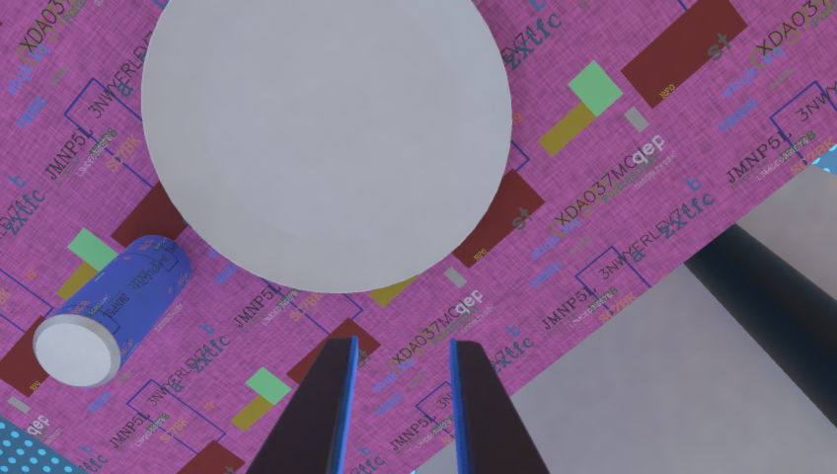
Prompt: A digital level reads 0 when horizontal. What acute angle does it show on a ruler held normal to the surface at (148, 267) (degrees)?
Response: 0

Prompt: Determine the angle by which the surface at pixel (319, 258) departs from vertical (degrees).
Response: 65

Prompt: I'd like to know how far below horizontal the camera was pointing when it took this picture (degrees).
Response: 68

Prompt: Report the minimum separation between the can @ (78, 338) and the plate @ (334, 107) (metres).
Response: 0.030

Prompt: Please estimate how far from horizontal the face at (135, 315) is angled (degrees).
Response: 90

